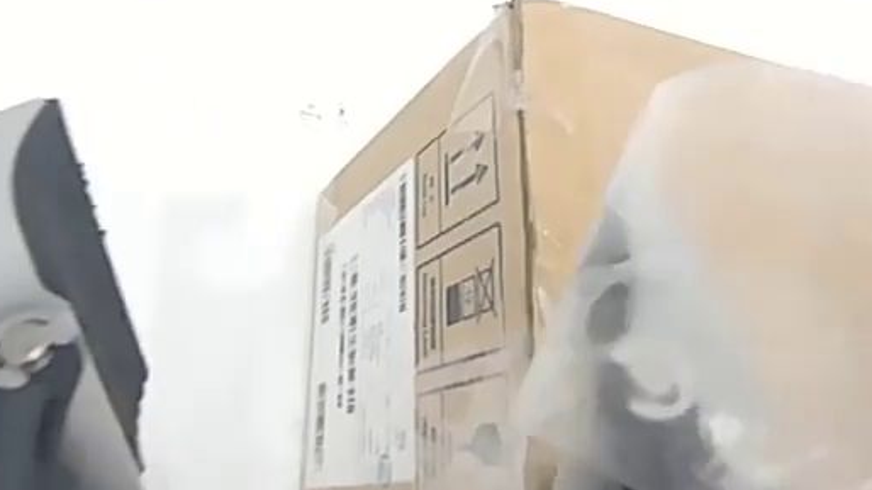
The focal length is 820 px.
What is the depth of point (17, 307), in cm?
9.2
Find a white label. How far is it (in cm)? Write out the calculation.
Pixel: (363, 260)
Edges: (360, 204), (360, 485)
Size in the image = 485 - 204 = 281 px
True size ~ 9.9 cm
Distance from the camera = focal length * true size / size in the image = 820 * 9.9 / 281 = 28.9 cm
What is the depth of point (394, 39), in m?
0.41
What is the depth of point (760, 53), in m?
0.53
